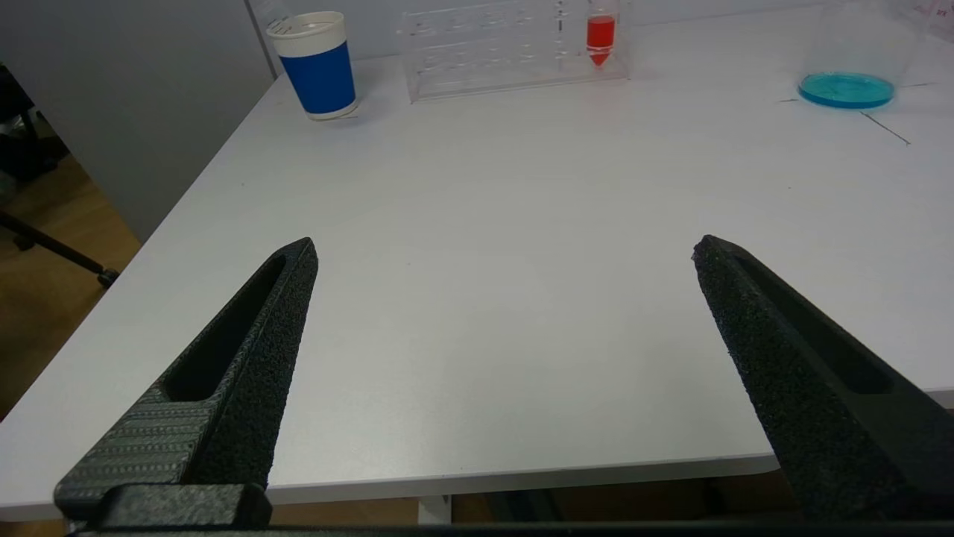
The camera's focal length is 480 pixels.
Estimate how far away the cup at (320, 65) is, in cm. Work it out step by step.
Physical span ≈ 6.7 cm
Opposite edges: (285, 71), (349, 61)
Apparent span = √((349 - 285)² + (71 - 61)²) = 65 px
Depth = focal length · physical span / apparent span = 480 · 6.7 / 65 = 49.5 cm
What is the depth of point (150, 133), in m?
0.83
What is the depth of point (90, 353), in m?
0.30
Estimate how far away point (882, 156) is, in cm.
35.4
